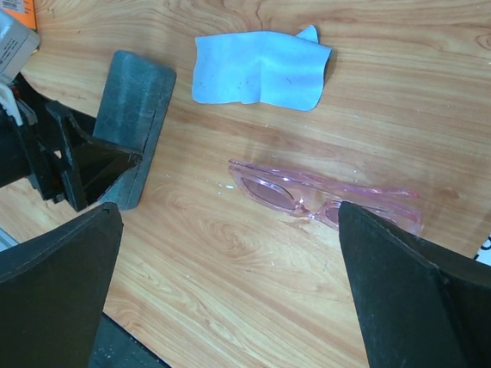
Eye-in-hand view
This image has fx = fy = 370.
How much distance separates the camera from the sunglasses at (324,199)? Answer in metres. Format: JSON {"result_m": 0.281}
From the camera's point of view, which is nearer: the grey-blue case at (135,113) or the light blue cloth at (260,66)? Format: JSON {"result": "light blue cloth"}
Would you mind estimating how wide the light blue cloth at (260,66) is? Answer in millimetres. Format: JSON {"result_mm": 58}
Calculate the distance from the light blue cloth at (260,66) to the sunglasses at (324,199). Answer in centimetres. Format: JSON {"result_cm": 11.9}
